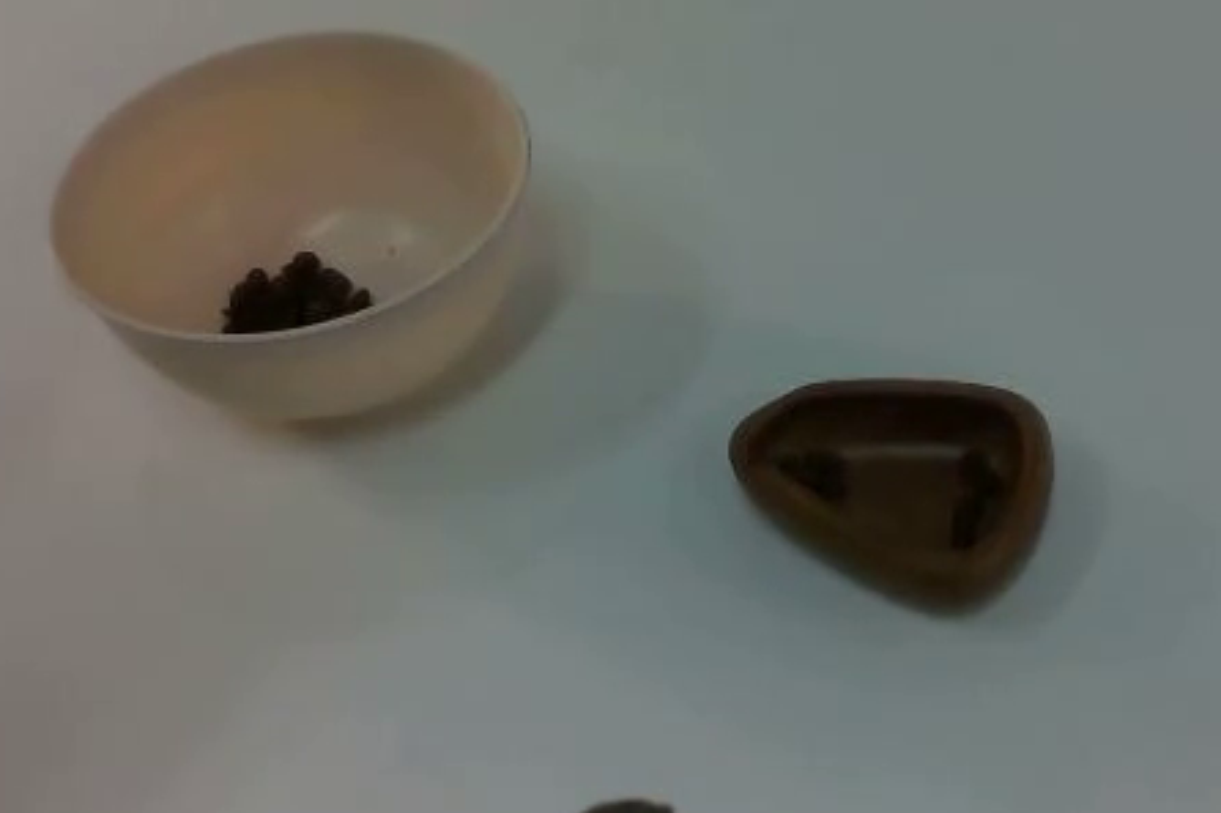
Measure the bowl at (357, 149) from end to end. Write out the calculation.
Physical span ≈ 14.1 cm
Edges: (53, 227), (518, 227)
Span in the image = 518 − 53 = 465 px
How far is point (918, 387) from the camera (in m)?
0.502
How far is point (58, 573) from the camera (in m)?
0.508
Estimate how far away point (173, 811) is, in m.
0.451
